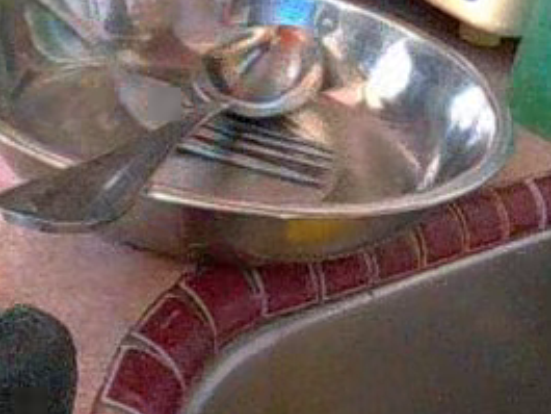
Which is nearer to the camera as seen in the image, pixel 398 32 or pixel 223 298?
pixel 223 298

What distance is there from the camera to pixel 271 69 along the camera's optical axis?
0.28 meters

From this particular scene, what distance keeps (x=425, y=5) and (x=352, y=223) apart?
218mm

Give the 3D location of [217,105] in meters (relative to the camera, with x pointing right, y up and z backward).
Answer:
(-0.018, 0.031, -0.267)

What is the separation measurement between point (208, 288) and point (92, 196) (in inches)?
2.05

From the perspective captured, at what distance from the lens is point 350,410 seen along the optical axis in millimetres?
253

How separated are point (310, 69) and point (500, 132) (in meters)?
0.08

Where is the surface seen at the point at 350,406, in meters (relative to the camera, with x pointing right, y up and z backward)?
(0.023, -0.061, -0.252)

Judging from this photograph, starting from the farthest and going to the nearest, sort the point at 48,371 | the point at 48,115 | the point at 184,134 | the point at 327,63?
the point at 327,63 > the point at 48,115 > the point at 184,134 > the point at 48,371

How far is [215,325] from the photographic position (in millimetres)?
201

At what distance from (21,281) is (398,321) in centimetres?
11.1

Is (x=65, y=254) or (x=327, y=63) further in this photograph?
(x=327, y=63)

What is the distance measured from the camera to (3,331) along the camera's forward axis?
88 millimetres

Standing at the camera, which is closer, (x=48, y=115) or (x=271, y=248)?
(x=271, y=248)

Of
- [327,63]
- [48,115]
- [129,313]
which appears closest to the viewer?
[129,313]

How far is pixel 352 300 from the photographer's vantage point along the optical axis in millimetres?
230

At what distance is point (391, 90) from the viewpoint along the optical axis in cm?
27.8

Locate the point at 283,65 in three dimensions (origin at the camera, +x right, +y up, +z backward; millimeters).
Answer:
(3, 46, -285)

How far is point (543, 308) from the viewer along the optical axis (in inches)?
11.87

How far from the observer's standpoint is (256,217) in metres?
0.18

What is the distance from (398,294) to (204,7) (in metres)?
0.13

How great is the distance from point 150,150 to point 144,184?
15 millimetres

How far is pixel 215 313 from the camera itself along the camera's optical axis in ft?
0.66
